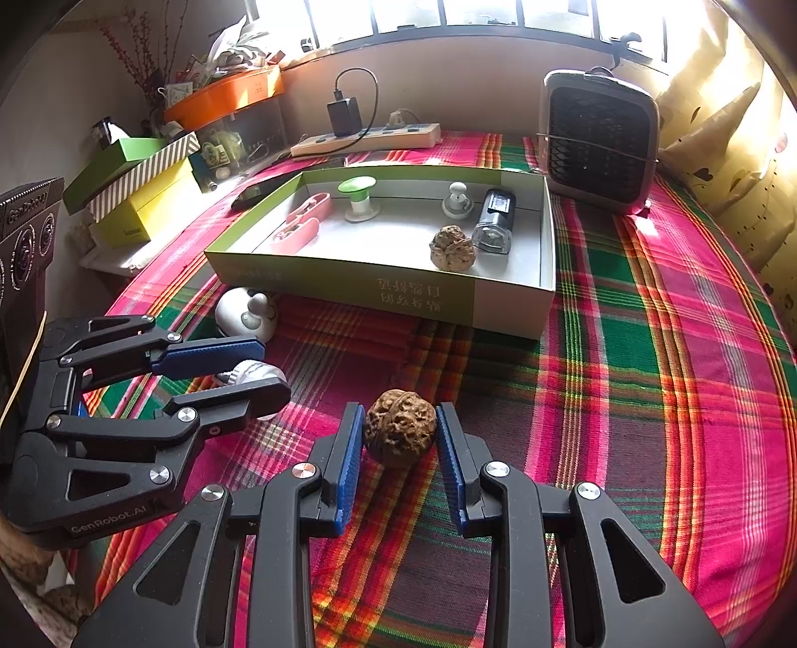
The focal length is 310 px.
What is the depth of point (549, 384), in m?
0.133
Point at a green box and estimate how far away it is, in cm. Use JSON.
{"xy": [374, 264], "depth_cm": 15.1}
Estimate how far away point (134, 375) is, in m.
0.110
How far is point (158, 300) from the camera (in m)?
0.244
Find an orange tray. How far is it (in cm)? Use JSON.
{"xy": [222, 97], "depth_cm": 37.6}
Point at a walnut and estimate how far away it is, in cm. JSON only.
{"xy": [399, 428], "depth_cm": 10.4}
